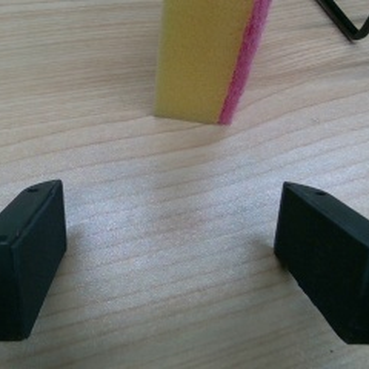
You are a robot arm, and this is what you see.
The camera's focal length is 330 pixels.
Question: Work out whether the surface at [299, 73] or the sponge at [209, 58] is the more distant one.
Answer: The surface at [299, 73] is further away.

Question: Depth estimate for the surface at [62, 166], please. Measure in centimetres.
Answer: I'd estimate 11.7 cm.

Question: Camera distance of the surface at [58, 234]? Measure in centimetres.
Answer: About 8.3 cm.

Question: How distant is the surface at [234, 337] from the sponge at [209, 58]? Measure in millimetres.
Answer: The distance is about 84 mm.

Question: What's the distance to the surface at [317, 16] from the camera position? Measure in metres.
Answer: Estimated at 0.178 m.

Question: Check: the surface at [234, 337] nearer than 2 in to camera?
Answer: No

